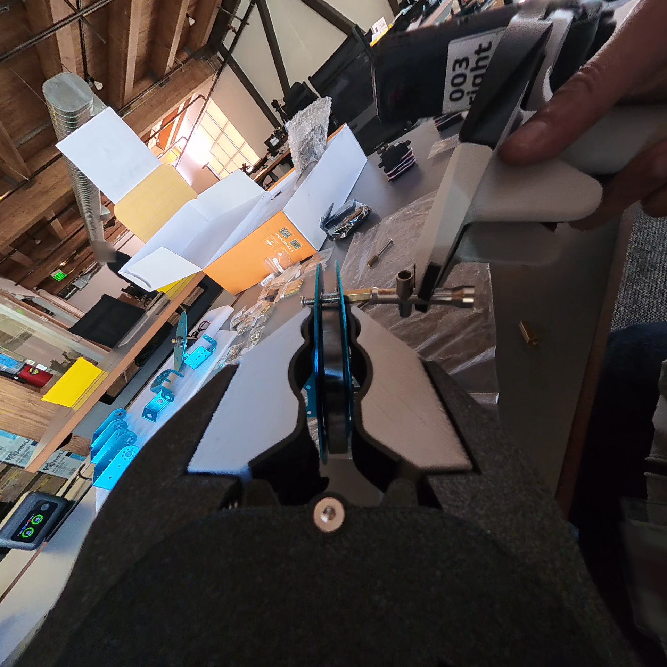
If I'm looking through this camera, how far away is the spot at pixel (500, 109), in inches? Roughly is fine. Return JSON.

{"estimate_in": 4}

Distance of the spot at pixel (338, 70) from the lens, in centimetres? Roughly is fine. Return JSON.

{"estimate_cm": 179}

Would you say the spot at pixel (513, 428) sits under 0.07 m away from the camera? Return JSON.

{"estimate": false}

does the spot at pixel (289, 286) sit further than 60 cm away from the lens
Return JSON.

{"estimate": false}

